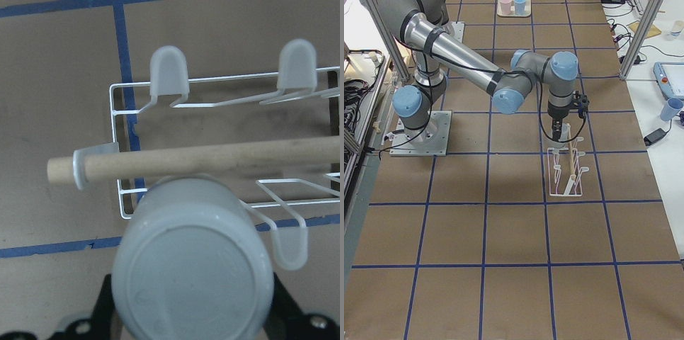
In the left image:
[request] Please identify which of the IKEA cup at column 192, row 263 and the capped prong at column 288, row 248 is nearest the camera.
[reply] the IKEA cup
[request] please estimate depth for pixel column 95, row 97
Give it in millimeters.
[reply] roughly 323 millimeters
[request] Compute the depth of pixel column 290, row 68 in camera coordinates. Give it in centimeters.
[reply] roughly 17.1 centimeters
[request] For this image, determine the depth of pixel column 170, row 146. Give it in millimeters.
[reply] roughly 330 millimeters
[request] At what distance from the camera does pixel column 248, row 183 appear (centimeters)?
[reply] roughly 33.5 centimeters
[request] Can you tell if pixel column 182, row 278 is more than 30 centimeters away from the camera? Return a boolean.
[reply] false
